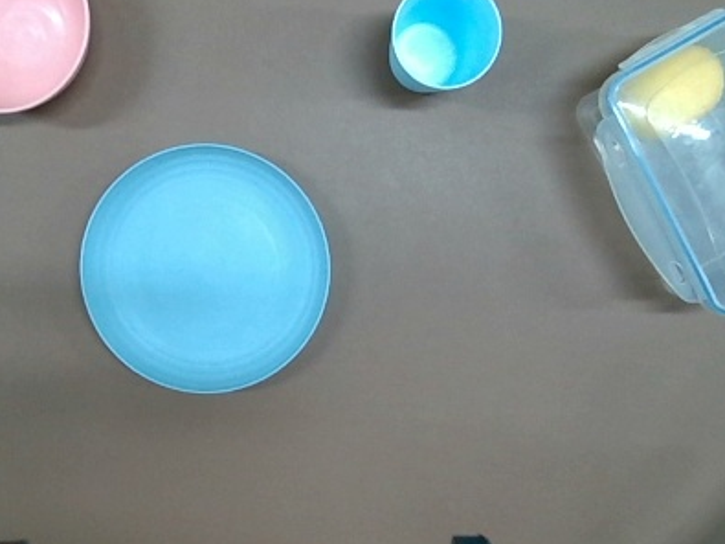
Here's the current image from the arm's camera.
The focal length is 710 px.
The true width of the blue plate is 8.0 in.
